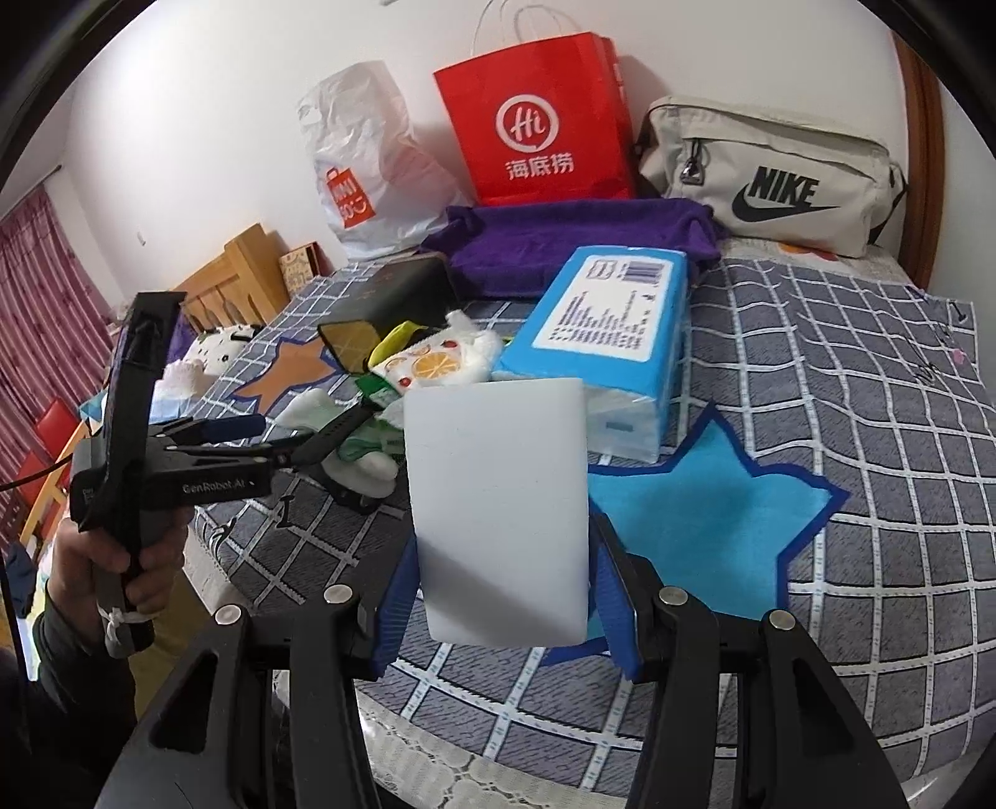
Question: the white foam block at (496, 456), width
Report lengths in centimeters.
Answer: 4.9 cm

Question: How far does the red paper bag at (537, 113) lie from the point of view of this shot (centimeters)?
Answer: 36.7 cm

